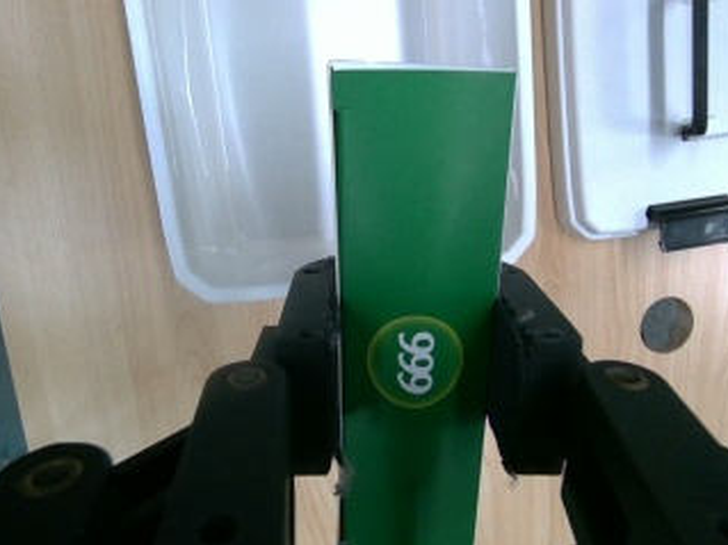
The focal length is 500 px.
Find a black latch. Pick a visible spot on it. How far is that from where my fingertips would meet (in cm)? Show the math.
Where the fingertips would meet: at (405, 302), depth ~ 11.2 cm
Black latch: at (699, 222), depth ~ 36.1 cm
Forward = object depth - fingertip depth = 36.1 - 11.2 = 24.9 cm
Right of the fingertips ~ 23.6 cm
Down from the fingertips ~ -4.4 cm
Straight-line distance = sqrt(forward**2 + right**2 + down**2) = sqrt(24.9**2 + 23.6**2 + (-4.4)**2) = 34.6 cm
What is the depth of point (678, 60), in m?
0.348
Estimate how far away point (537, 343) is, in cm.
7.7
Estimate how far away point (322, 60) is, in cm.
34.1
